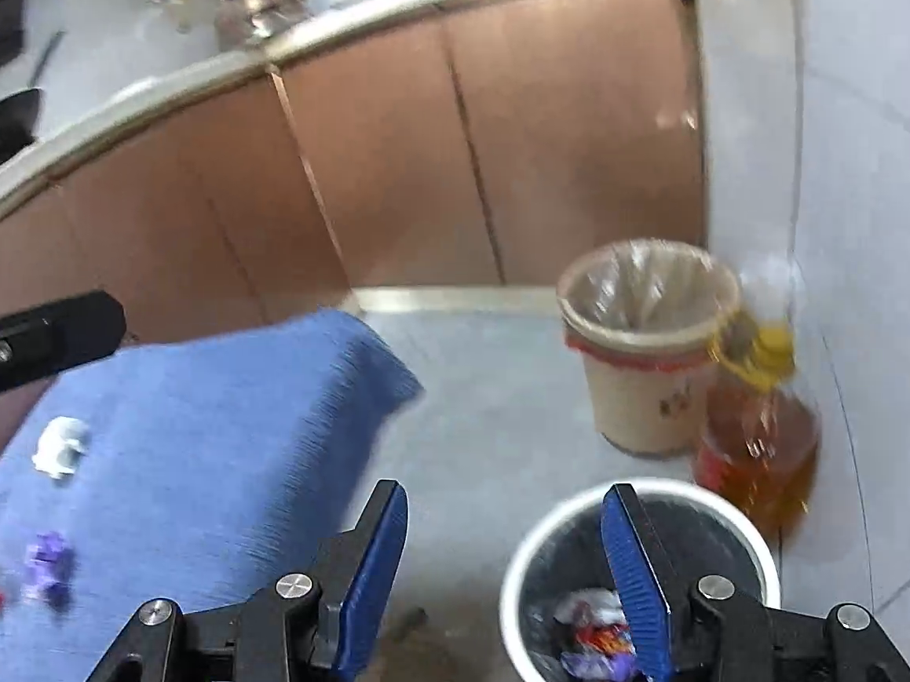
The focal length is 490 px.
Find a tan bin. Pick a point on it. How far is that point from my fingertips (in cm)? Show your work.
Where the fingertips would meet: pixel (507, 502), depth ≈ 12.9 cm
Tan bin: pixel (643, 337), depth ≈ 60.3 cm
Forward = object depth − fingertip depth = 60.3 − 12.9 = 47.4 cm
Right of the fingertips ≈ 17.8 cm
Down from the fingertips ≈ -7.6 cm
Total distance = √(forward² + right² + down²) = √(47.4² + 17.8² + (-7.6)²) = 51.2 cm
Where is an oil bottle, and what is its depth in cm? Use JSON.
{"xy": [761, 439], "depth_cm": 49.8}
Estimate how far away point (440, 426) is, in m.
0.95
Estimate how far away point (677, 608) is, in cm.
7.0
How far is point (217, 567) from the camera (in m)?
0.23
